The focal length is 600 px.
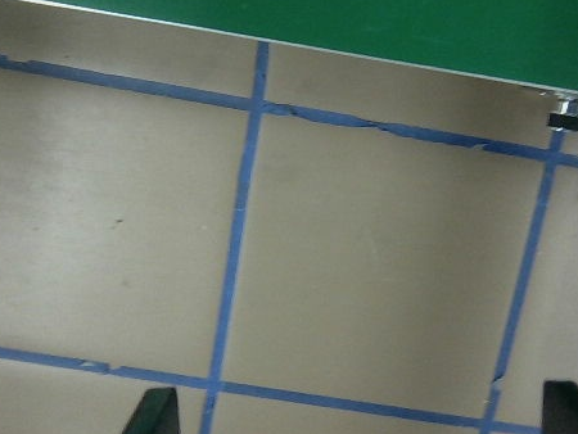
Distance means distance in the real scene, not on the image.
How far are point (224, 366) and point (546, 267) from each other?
0.28m

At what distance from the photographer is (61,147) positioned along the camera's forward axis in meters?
0.47

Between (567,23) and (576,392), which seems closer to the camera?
(576,392)

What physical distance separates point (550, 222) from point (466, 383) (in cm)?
15.5

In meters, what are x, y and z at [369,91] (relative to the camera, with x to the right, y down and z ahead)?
(0.063, -0.098, 0.459)

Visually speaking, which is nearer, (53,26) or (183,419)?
(53,26)

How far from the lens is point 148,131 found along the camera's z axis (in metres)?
0.47

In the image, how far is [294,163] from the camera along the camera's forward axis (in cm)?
47.4

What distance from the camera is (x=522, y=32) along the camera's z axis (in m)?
0.38

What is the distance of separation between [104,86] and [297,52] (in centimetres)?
15.1

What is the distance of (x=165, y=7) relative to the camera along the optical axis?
1.228 ft

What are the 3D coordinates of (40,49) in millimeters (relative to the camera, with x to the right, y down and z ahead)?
(-189, -128, 455)

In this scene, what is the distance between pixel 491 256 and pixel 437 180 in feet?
0.26

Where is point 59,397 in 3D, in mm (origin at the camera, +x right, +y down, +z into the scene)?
(-195, 153, 527)

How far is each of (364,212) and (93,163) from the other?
0.22 m

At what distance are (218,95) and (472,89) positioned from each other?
19.7 centimetres

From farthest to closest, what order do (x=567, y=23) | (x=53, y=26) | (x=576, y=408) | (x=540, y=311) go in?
(x=540, y=311)
(x=53, y=26)
(x=567, y=23)
(x=576, y=408)

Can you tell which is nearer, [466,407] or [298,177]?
[298,177]

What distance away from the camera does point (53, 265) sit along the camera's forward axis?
0.50 m

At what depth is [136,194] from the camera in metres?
0.48

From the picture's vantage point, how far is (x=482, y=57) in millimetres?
379

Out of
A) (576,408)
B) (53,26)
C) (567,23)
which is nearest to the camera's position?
(576,408)

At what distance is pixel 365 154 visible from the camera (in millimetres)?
471
